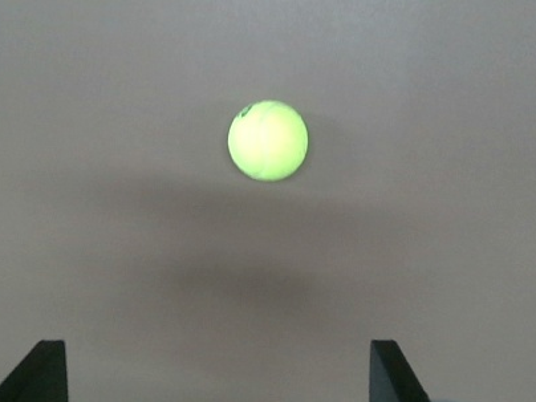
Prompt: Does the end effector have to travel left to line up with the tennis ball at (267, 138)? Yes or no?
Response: No.

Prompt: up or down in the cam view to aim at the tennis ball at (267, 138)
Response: up

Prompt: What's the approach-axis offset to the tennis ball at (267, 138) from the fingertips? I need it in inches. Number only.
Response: 9.5

